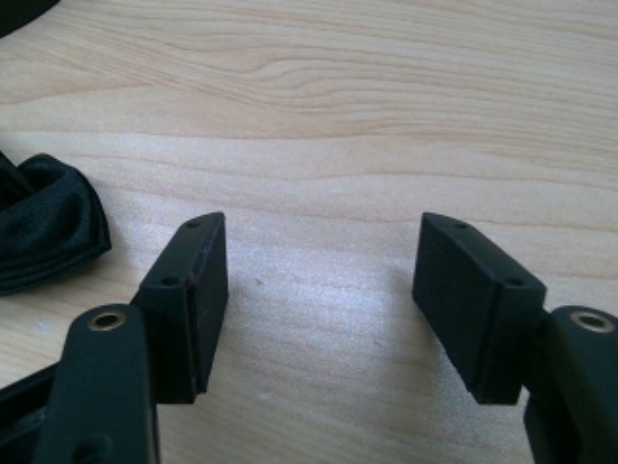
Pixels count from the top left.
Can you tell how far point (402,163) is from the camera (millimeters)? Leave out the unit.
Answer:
133
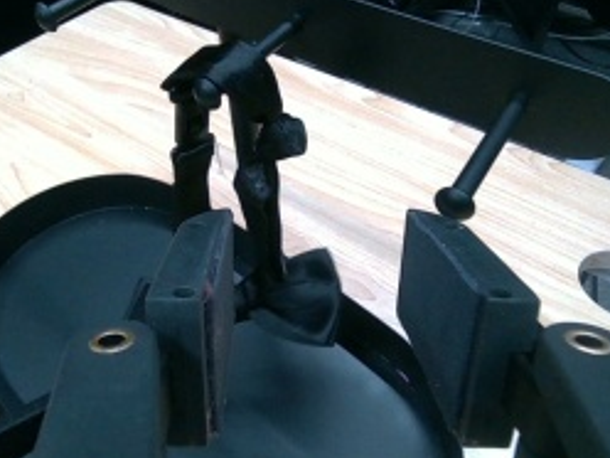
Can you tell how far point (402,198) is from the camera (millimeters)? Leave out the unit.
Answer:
366
